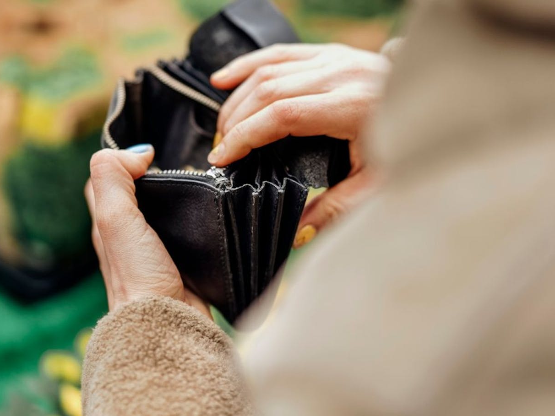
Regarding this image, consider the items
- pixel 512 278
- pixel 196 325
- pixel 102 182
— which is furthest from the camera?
pixel 102 182

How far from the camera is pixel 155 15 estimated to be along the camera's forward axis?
147cm

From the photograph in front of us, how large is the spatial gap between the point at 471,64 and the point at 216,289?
1.31 ft

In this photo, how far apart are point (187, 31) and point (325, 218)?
890 millimetres

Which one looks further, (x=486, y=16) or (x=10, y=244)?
(x=10, y=244)

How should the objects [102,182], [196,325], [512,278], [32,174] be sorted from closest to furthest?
[512,278]
[196,325]
[102,182]
[32,174]

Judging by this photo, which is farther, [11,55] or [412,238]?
[11,55]

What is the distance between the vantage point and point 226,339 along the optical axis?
1.52 feet

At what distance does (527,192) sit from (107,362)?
0.95 feet

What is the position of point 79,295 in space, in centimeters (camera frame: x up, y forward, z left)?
(-23, 159, 51)

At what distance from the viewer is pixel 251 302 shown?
0.60 metres

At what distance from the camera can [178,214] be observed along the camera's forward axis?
0.55m

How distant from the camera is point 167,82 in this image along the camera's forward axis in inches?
26.3

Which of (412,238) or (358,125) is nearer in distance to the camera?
(412,238)

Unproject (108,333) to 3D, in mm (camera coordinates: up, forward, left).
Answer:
(-87, 427, 117)

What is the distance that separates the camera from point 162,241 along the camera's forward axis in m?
0.57

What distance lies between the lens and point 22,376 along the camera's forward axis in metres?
1.38

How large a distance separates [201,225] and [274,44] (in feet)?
0.86

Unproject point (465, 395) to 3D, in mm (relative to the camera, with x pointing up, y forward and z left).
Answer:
(-64, 216, -64)

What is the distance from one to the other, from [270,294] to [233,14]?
0.31 metres

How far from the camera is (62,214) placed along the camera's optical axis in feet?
4.85

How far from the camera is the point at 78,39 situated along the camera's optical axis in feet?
4.83

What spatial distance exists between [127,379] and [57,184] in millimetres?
1139
